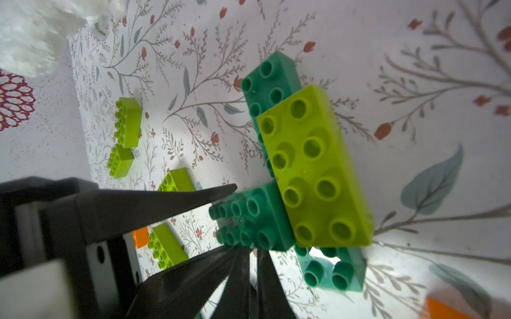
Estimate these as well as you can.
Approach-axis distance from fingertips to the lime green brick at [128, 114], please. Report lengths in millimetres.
184 mm
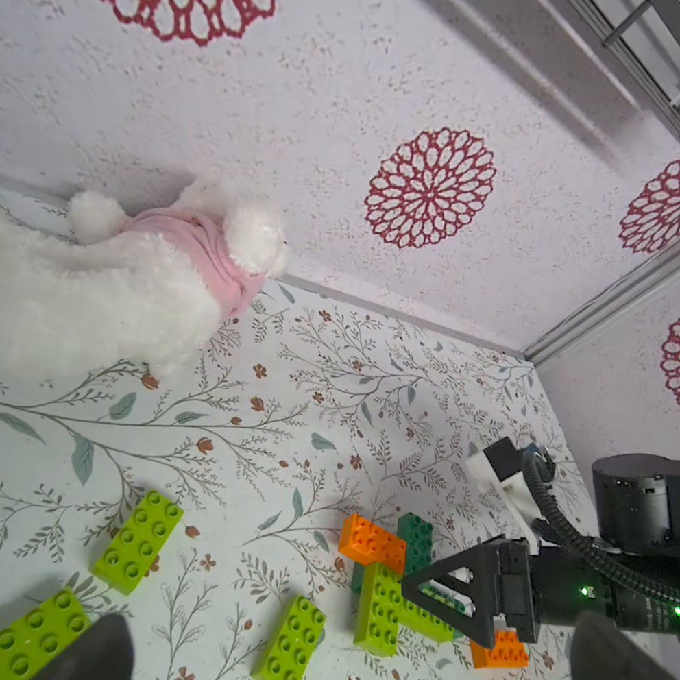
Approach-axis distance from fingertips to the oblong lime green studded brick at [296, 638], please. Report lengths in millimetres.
177 mm
